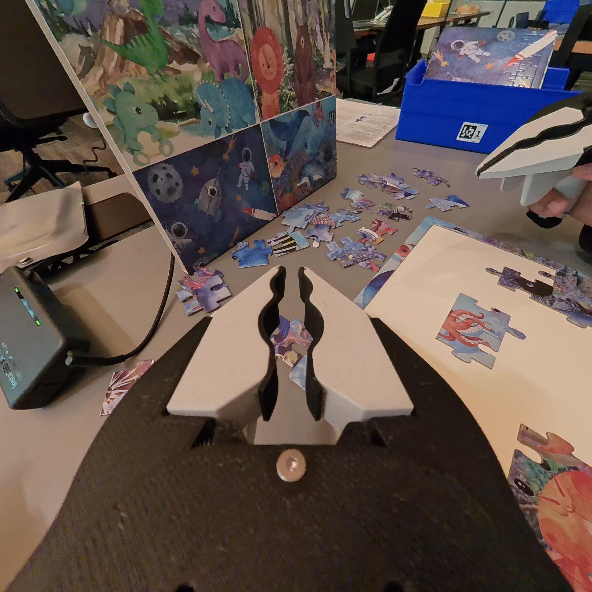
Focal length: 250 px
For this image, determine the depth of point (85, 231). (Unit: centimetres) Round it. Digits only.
29
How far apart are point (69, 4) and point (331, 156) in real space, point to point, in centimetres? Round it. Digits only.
31
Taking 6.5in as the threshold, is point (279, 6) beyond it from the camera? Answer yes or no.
yes
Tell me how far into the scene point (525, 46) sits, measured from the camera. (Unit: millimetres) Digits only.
510
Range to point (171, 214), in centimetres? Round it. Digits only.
24
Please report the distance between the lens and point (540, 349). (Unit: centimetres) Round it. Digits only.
22
